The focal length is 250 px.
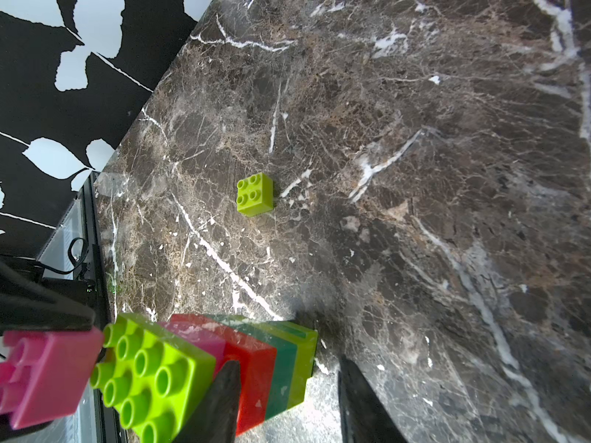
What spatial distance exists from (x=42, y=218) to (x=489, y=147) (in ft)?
2.688

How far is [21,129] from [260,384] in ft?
2.142

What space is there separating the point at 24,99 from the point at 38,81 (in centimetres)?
4.2

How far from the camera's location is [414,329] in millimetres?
161

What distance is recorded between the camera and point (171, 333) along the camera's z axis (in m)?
0.104

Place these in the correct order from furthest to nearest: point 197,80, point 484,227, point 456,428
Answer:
point 197,80 > point 484,227 > point 456,428

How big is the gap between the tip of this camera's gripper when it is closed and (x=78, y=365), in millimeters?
95

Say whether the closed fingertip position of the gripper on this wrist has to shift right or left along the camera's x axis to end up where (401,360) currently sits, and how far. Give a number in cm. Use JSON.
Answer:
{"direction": "right", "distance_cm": 7.1}

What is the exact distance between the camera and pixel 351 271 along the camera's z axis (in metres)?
0.191

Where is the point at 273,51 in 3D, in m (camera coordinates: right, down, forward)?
(-0.029, -0.200, 0.319)

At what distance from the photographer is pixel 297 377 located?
14.0cm

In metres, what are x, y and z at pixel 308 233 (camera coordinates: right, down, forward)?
(0.011, 0.010, 0.220)

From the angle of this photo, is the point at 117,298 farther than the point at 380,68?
Yes

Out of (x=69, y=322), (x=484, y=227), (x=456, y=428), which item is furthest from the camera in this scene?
(x=484, y=227)

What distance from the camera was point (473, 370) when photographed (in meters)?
0.141

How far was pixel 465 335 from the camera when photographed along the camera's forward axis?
14.7 cm

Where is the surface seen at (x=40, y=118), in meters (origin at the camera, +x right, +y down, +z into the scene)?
(-0.489, -0.184, 0.460)

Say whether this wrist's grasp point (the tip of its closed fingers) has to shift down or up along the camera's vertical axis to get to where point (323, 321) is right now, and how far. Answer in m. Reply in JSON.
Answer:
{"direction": "down", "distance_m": 0.019}

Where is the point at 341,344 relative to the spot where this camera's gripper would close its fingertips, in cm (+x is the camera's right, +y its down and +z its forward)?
(3.6, 3.1, 8.6)

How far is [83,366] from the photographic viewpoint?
0.349 feet

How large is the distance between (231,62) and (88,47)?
301 mm

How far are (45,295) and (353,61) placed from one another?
0.932 feet

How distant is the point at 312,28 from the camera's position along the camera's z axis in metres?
0.291

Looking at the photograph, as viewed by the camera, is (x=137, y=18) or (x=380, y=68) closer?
(x=380, y=68)

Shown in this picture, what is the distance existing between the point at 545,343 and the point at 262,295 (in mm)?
186

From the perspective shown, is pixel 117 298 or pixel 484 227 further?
pixel 117 298

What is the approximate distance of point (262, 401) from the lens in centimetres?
11.1
